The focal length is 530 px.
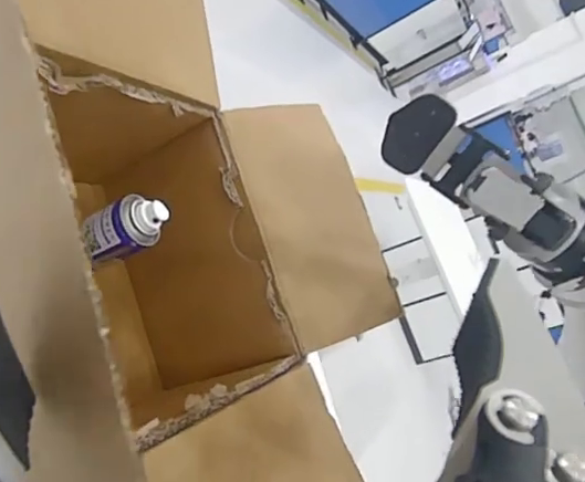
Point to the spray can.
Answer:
[127,226]

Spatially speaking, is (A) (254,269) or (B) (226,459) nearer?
(B) (226,459)

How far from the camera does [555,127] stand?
5917 millimetres

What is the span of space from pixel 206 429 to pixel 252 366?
158 mm

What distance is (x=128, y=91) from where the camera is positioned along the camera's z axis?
36.9 centimetres

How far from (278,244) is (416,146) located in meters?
0.141

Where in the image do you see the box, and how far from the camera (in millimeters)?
(173,318), 501 millimeters

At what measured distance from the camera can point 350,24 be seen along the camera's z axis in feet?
13.804

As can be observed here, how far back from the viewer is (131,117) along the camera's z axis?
0.404 m

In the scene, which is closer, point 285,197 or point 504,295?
point 504,295

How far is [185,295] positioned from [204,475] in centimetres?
22.3

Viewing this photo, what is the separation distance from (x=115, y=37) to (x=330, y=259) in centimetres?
26.4

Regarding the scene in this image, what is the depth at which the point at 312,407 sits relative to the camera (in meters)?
0.423

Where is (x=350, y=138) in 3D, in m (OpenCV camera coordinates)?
(0.390, -0.703, 3.722)

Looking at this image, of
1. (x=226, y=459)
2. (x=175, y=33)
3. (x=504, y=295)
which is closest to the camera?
(x=504, y=295)

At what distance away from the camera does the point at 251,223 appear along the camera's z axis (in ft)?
1.513

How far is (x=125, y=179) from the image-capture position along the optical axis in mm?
503

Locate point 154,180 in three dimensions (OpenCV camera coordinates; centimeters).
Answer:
(-13.2, -5.8, 49.6)

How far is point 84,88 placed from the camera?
33.8cm
